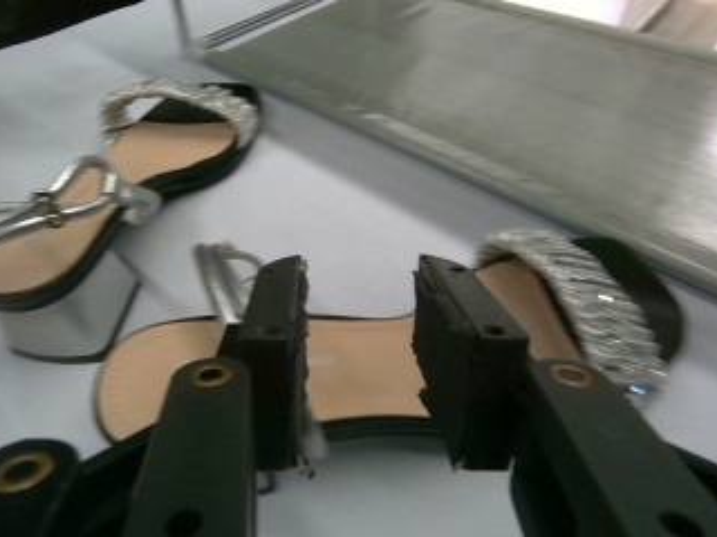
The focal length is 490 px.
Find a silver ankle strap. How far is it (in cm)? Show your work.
Position in the image: (608, 321)
Edges: (504, 232), (664, 375)
Span in the image = √((664 − 504)² + (375 − 232)²) = 215 px
Physical span ≈ 8.2 cm
Distance = focal length × physical span ÷ span in the image = 490 × 8.2 ÷ 215 = 18.7 cm
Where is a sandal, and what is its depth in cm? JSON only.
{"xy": [54, 285], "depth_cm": 20.1}
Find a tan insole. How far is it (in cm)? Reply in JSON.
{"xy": [157, 148], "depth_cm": 31.4}
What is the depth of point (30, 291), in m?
0.198
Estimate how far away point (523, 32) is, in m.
0.437
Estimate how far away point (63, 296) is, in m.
0.207
